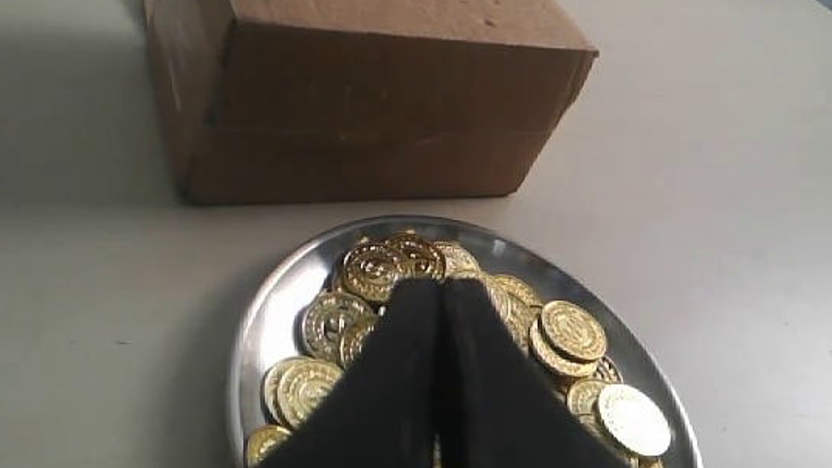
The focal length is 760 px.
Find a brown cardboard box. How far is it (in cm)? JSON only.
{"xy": [346, 55], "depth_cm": 33.2}
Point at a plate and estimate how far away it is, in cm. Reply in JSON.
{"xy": [264, 341], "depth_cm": 30.4}
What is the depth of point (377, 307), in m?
0.341
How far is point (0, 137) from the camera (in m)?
0.357
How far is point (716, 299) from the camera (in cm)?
44.8
